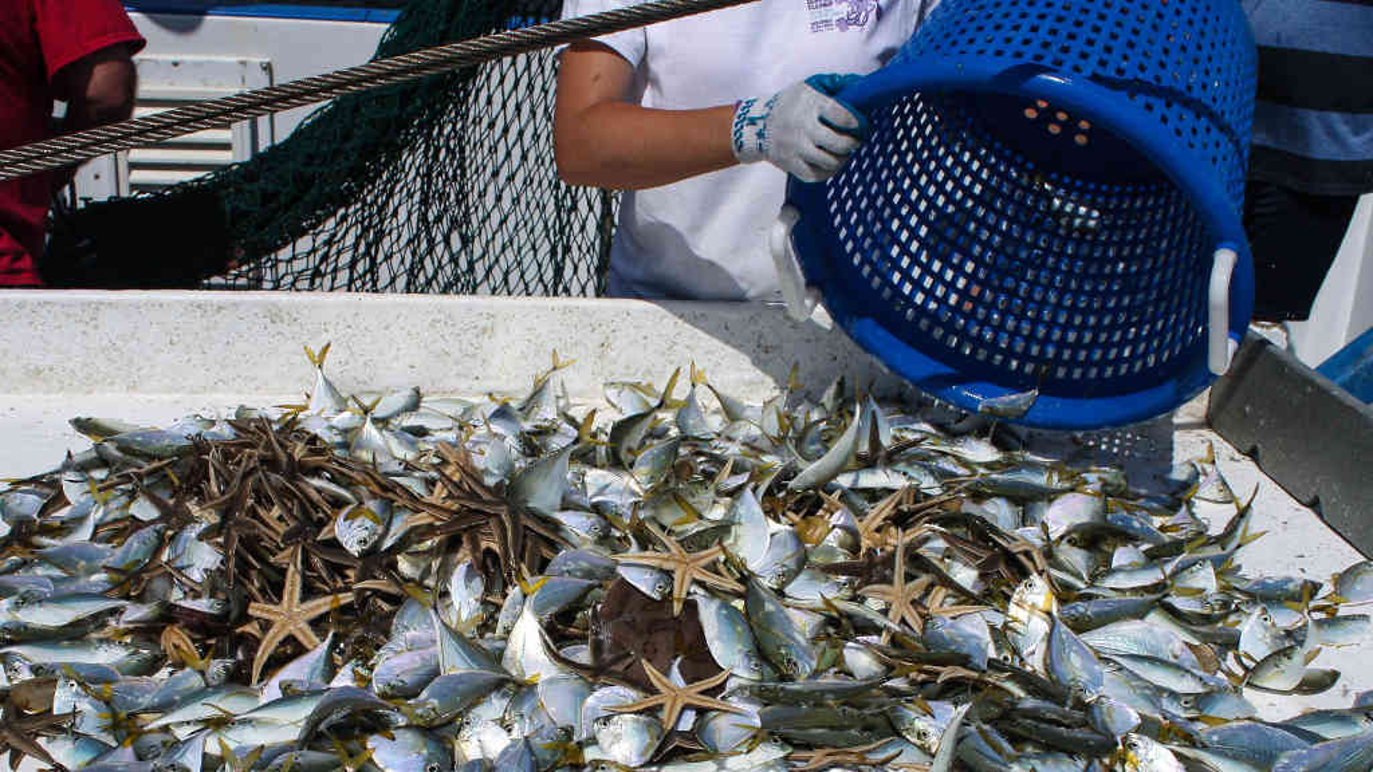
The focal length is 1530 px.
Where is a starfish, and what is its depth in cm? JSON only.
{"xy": [679, 697], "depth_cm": 123.1}
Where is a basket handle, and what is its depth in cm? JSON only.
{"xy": [1220, 312], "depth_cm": 137.6}
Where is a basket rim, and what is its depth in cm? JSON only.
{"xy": [1104, 119], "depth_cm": 133.6}
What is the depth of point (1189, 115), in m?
1.38
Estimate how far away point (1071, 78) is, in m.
1.33
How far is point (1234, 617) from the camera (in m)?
1.44
